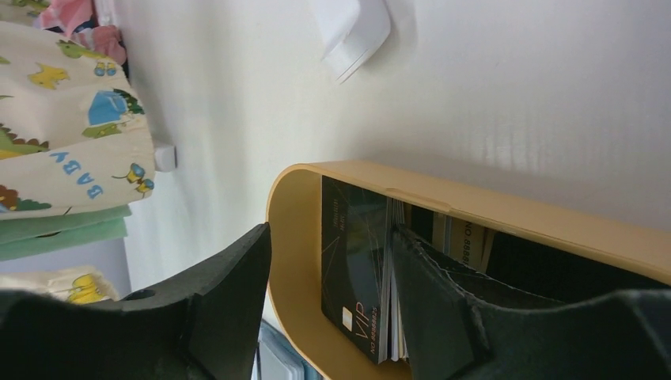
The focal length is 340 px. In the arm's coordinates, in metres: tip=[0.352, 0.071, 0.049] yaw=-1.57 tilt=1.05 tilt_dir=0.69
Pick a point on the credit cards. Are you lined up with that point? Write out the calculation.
Credit cards: at (391, 317)
Going straight down, the gripper lands at: (354, 223)
Offset right in the image ≈ 0.019 m
Offset up in the image ≈ -0.041 m
Image right, in the arm's axes = (cos(yaw), sin(yaw)) = (cos(-1.57), sin(-1.57)) = (0.001, -1.000)
Image up, in the arm's axes = (-sin(yaw), cos(yaw)) = (1.000, 0.001)
Move = offset right * image right + offset up * image up = 0.019 * (0.001, -1.000) + (-0.041) * (1.000, 0.001) = (-0.041, -0.019) m
Target = tip + move = (0.352, 0.071) + (-0.041, -0.019) = (0.311, 0.052) m
Length of the move = sqrt((-0.041)^2 + (-0.019)^2) = 0.045 m
Lined up (within 0.02 m)? 0.045 >= 0.02, so no
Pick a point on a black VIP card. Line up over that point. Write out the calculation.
Black VIP card: at (352, 270)
Going straight down, the gripper lands at: (354, 223)
Offset right in the image ≈ -0.001 m
Offset up in the image ≈ -0.023 m
Image right, in the arm's axes = (cos(yaw), sin(yaw)) = (cos(-1.57), sin(-1.57)) = (0.001, -1.000)
Image up, in the arm's axes = (-sin(yaw), cos(yaw)) = (1.000, 0.001)
Move = offset right * image right + offset up * image up = -0.001 * (0.001, -1.000) + (-0.023) * (1.000, 0.001) = (-0.023, 0.001) m
Target = tip + move = (0.352, 0.071) + (-0.023, 0.001) = (0.329, 0.072) m
Length of the move = sqrt((-0.023)^2 + 0.001^2) = 0.023 m
Lined up already (within 0.02 m)? 0.023 >= 0.02, so no
